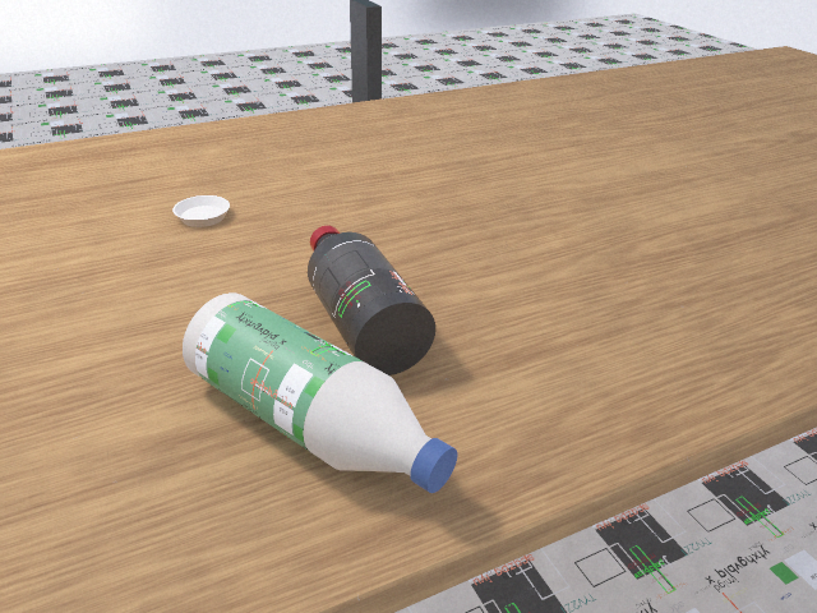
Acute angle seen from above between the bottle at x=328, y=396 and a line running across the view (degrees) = 39
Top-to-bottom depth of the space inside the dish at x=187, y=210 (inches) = 0.4
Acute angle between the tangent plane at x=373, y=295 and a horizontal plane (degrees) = 18
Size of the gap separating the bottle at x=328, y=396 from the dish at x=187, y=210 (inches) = 8.8
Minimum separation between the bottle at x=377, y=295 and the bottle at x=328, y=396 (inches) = 0.7
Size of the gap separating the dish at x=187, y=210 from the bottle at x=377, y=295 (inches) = 5.7
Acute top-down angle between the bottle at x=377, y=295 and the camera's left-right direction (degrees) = 66
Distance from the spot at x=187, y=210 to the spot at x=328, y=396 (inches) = 16.5
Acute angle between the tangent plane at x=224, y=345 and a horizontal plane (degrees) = 45
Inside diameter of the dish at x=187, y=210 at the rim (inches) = 2.2
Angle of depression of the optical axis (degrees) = 34
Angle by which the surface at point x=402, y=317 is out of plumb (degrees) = 0
